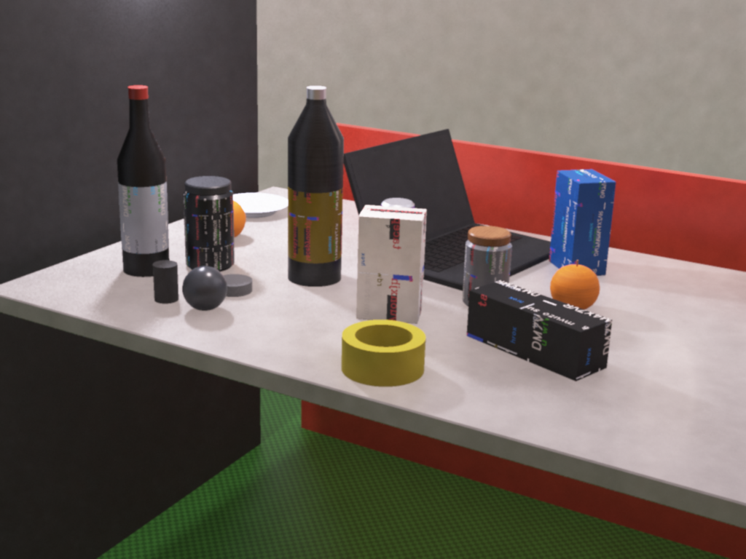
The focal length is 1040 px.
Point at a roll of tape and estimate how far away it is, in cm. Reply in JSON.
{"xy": [383, 359], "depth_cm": 131.0}
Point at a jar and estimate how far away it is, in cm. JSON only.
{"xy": [209, 223], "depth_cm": 167.7}
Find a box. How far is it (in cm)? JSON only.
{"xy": [539, 329], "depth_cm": 138.2}
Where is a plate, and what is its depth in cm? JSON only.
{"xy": [260, 204], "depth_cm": 209.4}
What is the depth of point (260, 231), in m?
1.94
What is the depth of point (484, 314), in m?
1.45
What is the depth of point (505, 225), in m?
2.14
